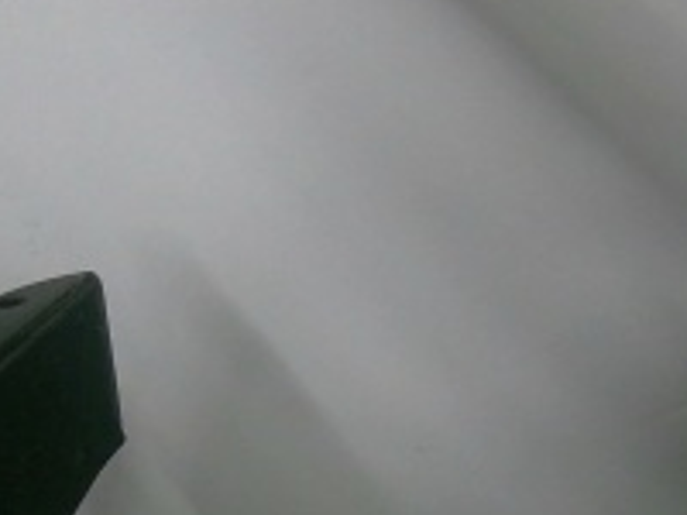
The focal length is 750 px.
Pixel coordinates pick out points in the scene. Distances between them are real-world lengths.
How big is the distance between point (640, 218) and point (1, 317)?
89mm

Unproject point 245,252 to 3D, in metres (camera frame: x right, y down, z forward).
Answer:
(-0.015, -0.001, 0.117)

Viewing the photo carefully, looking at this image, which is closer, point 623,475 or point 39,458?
point 39,458

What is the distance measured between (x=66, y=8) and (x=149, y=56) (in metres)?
0.016

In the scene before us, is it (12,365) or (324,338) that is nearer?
(12,365)

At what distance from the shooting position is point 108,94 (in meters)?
0.124

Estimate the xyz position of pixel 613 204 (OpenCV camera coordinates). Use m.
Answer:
(0.042, -0.008, 0.114)

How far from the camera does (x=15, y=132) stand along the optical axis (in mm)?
123

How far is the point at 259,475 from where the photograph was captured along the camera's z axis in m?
0.110

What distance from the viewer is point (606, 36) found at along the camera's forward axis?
11.9 centimetres

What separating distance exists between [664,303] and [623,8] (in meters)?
0.049

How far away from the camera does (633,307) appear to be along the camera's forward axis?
0.110 m

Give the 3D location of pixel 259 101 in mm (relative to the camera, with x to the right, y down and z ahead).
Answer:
(-13, -25, 122)

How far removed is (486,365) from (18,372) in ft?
0.212

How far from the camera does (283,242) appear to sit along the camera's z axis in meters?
0.117

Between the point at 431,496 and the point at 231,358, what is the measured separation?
36 millimetres

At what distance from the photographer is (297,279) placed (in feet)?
0.379

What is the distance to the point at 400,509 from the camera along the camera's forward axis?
0.107 meters

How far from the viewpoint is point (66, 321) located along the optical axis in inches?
3.14

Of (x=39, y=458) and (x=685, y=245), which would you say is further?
(x=685, y=245)

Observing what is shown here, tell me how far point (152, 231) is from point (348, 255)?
0.030 meters
